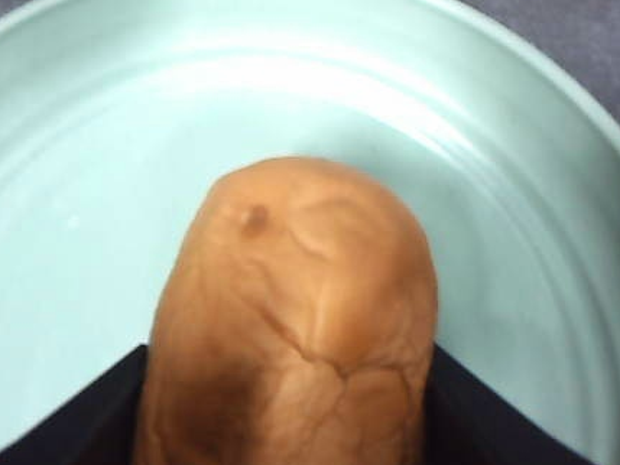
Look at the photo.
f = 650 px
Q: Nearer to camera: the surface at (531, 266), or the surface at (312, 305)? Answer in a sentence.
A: Looking at the surface at (531, 266) and the surface at (312, 305), the camera sits closer to the surface at (312, 305).
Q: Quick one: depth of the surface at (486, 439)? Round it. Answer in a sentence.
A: The depth of the surface at (486, 439) is 4 in.
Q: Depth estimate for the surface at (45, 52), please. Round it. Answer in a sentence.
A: The distance from the camera to the surface at (45, 52) comes out to 6 in.
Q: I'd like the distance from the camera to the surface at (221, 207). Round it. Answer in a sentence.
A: The estimated depth of the surface at (221, 207) from the camera is 4 in.
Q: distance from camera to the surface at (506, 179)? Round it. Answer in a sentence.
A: The surface at (506, 179) sits 6 in from the camera.
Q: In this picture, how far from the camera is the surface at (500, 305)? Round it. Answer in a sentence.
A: The camera depth at the surface at (500, 305) is 6 in.
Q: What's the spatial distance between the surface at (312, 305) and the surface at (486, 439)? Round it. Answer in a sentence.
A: Measured in 3D, the distance from the surface at (312, 305) to the surface at (486, 439) is 1 in.
